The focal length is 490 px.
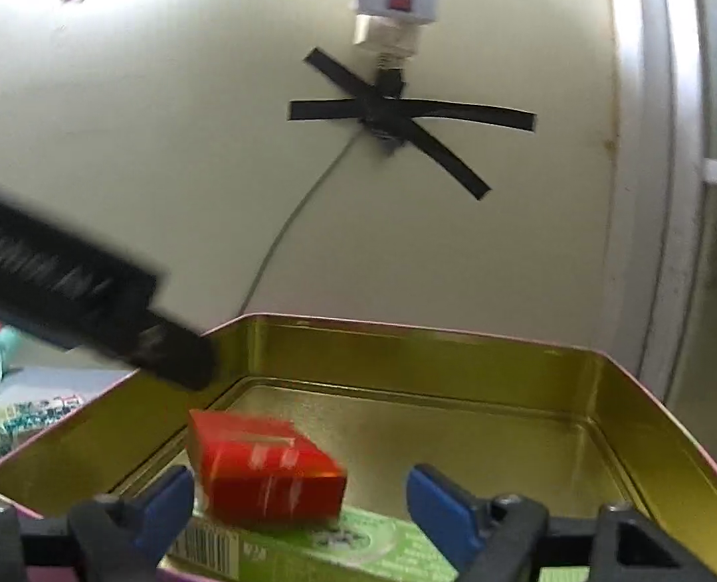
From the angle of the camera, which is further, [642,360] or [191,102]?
[642,360]

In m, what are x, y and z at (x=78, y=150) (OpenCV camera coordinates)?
(-0.263, -0.145, 0.412)

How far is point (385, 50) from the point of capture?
0.436 meters

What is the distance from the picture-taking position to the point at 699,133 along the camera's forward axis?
0.425m

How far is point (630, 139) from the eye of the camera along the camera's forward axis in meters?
0.485

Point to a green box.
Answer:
[348,551]

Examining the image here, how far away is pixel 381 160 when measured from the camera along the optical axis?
459mm

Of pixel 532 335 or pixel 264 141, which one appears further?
pixel 532 335

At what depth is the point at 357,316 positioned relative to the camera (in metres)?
0.482

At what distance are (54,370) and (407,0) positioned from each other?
0.440 metres

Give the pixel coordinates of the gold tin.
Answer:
(627, 408)

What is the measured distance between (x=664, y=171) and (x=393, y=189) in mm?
303

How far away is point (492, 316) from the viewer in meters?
0.503

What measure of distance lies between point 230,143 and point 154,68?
109mm

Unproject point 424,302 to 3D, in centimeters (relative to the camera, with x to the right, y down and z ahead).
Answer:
(6.6, 1.1, 49.0)

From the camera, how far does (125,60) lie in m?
0.404

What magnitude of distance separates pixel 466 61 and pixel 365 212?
0.187 meters

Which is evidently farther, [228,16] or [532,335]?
[532,335]

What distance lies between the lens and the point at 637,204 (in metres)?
0.488

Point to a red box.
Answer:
(268, 468)
